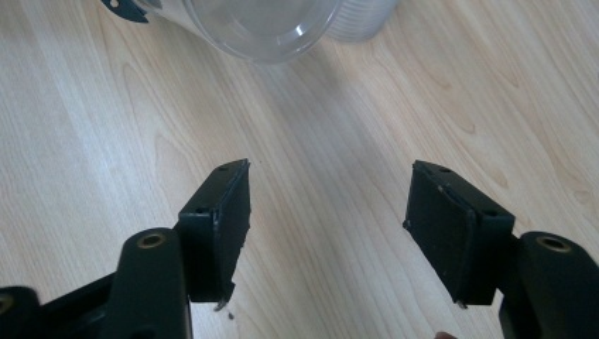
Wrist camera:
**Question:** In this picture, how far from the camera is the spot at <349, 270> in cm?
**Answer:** approx. 21 centimeters

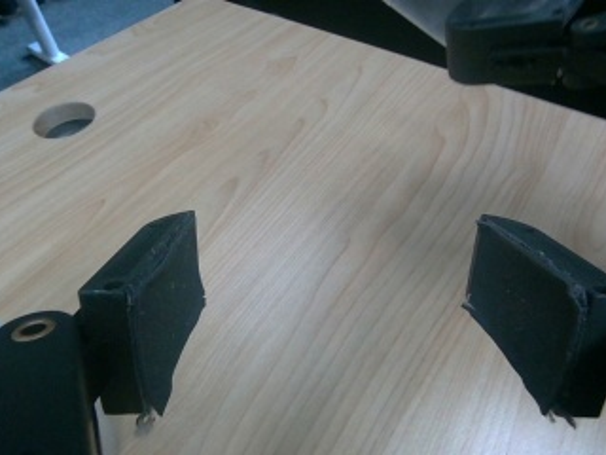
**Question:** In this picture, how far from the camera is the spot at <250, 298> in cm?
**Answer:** approx. 23 centimeters

